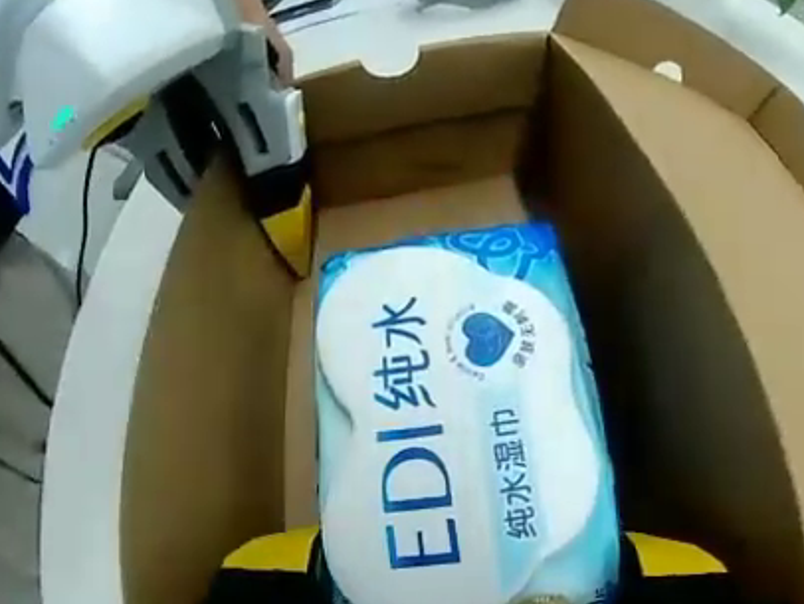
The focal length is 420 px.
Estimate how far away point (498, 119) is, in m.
0.189
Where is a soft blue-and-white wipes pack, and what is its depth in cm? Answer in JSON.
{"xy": [466, 482], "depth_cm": 9.8}
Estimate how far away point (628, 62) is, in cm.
16.1
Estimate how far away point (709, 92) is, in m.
0.175
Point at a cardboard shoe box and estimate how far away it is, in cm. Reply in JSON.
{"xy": [789, 401], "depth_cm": 7.2}
